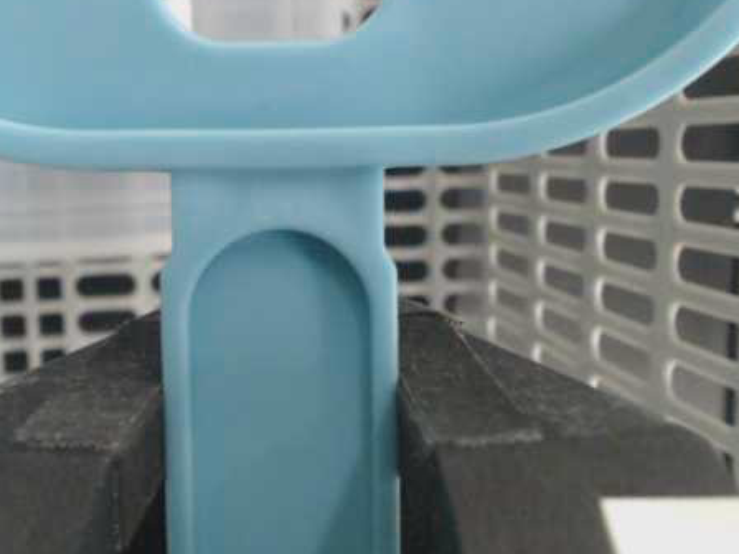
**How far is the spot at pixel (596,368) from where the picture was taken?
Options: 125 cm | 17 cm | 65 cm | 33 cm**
33 cm

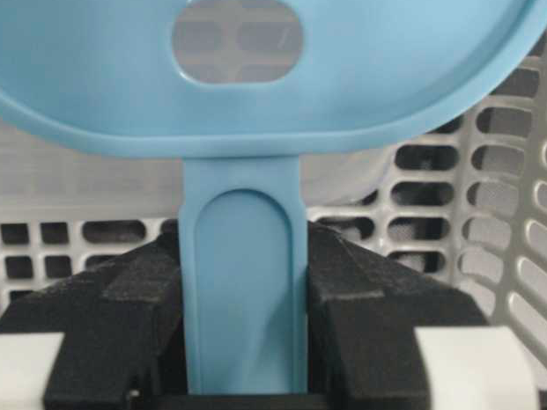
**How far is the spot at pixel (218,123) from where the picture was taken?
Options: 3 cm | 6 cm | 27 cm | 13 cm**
13 cm

